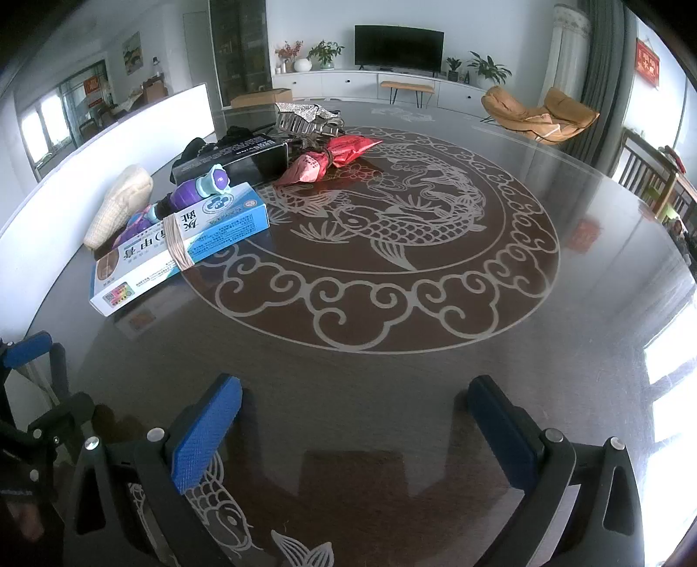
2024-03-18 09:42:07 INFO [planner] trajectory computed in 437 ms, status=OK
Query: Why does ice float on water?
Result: Ice floats because it is less dense than liquid water.
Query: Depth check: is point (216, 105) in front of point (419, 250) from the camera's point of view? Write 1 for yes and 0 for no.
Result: 0
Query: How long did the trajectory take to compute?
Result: 437 ms
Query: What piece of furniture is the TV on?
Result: A long white cabinet
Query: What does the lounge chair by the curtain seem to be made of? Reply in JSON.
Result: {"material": "leather"}
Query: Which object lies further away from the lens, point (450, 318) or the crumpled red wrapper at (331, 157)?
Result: The crumpled red wrapper at (331, 157).
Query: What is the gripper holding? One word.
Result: Nothing
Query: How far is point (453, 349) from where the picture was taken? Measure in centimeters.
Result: 13.6 centimeters.
